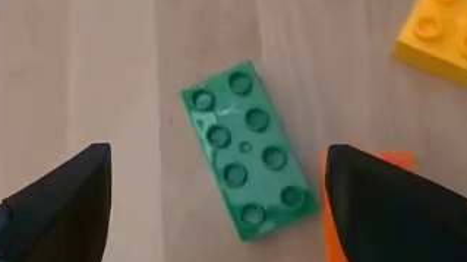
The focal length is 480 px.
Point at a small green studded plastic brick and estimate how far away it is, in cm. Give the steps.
Location: (268, 196)
Edge pixels: (212, 76), (282, 226)
Span in the image = √((282 − 212)² + (226 − 76)²) = 166 px
Actual span ≈ 6.3 cm
Depth = focal length × actual span / span in the image = 480 × 6.3 / 166 = 18.2 cm
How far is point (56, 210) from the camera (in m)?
0.074
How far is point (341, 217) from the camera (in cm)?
9.8
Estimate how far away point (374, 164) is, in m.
0.092
